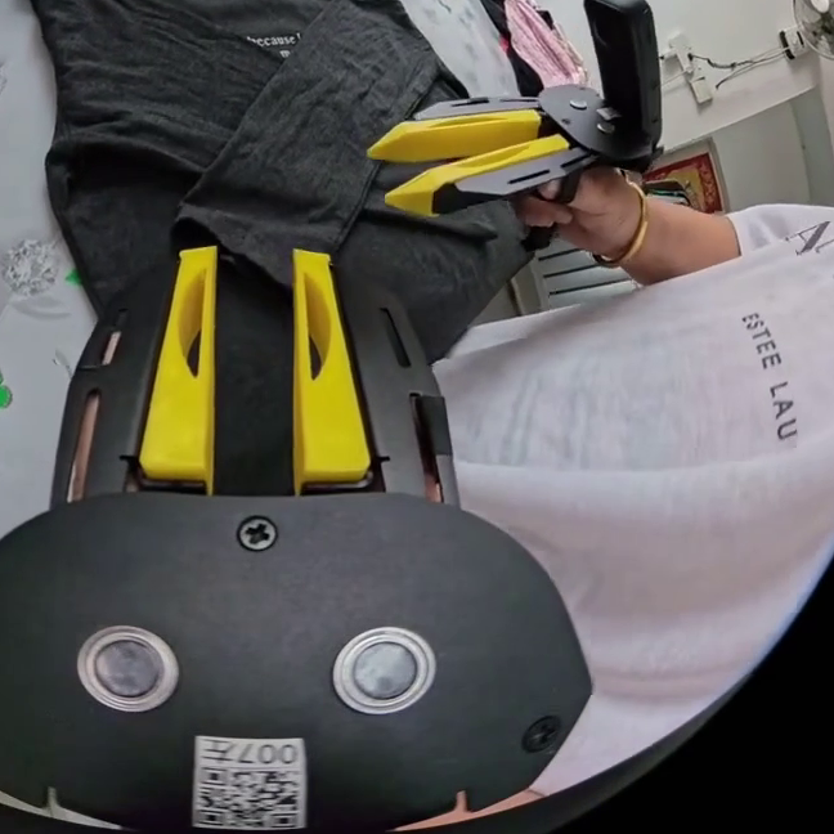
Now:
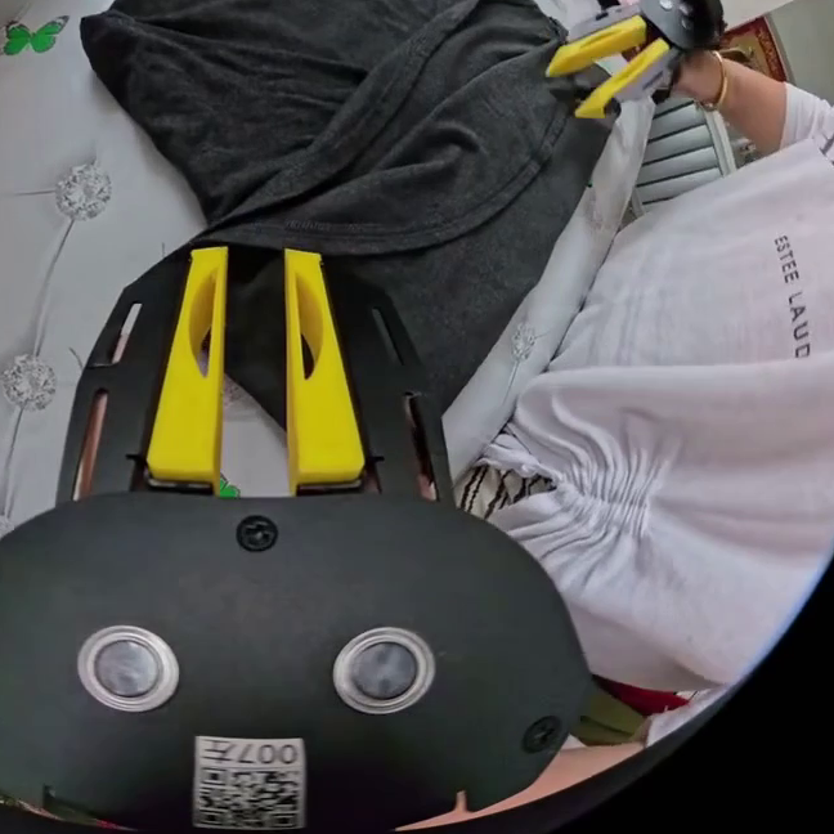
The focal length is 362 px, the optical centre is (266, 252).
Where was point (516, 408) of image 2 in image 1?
hidden
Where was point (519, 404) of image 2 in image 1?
hidden
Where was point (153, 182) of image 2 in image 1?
[26, 65]
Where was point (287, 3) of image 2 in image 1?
out of view
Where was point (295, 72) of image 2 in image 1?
[170, 22]
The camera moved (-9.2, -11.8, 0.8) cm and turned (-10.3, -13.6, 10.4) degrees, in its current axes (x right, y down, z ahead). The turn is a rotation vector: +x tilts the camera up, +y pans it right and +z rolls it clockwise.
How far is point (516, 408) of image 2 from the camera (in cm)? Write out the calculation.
In image 1: hidden, so can't triangulate
Depth by eye ≈ 29.3 cm
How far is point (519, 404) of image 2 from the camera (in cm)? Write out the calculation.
In image 1: hidden, so can't triangulate
Depth by eye ≈ 29.2 cm
